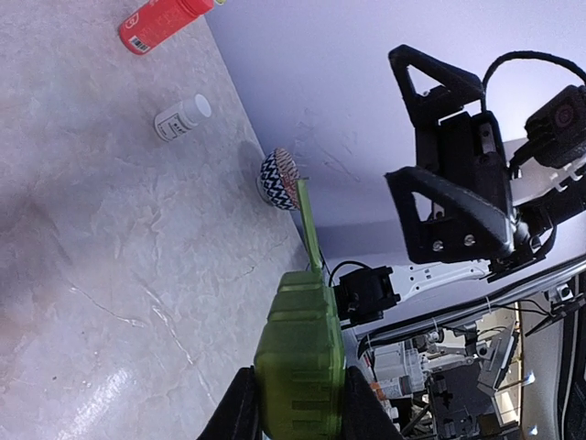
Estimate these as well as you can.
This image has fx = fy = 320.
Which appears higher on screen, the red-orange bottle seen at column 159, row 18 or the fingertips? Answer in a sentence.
In the 2D image, the red-orange bottle seen at column 159, row 18 appears higher than the fingertips.
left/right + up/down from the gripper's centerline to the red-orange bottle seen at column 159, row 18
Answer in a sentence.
The move is 146 millimetres left and 159 millimetres up.
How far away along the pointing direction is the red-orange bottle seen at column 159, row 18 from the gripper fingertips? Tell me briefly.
Roughly 291 millimetres ahead of the tips.
